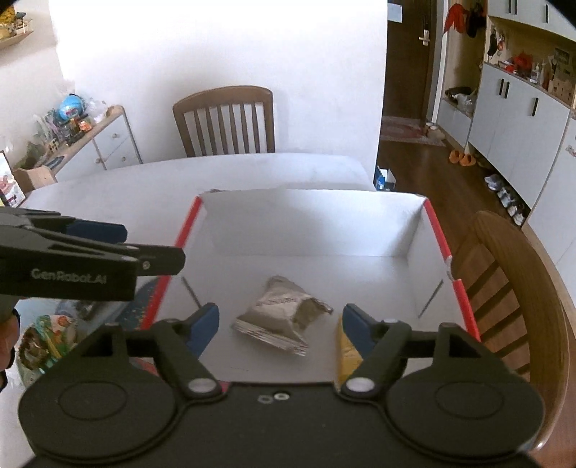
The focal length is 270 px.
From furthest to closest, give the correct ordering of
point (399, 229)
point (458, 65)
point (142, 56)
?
point (458, 65) > point (142, 56) > point (399, 229)

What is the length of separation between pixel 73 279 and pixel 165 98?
1.309 meters

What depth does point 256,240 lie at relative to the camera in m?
0.360

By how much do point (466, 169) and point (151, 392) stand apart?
8.470ft

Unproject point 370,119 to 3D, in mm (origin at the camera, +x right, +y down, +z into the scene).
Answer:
(429, -623, 1162)

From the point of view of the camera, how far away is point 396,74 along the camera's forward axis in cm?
215.5

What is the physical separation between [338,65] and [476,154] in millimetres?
1771

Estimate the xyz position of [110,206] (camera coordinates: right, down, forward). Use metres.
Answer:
(-0.386, -0.090, 0.509)

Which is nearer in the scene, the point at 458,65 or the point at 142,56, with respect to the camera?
the point at 142,56

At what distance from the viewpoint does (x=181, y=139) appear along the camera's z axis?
123.0cm

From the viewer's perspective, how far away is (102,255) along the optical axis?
0.099 m

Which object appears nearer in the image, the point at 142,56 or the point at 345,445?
the point at 345,445

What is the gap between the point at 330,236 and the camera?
13.62 inches

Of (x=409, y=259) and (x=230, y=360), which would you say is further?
(x=409, y=259)

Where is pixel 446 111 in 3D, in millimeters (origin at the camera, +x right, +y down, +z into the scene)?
(1662, -1380, 2110)

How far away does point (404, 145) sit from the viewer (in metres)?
2.185

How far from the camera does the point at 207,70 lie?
979mm

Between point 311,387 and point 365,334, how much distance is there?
5.5 centimetres

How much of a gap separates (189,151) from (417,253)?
3.827 feet

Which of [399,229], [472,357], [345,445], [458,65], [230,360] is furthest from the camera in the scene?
[458,65]

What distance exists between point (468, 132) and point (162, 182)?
250.5cm

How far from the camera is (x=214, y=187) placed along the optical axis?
20.22 inches

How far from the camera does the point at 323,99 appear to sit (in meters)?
1.099
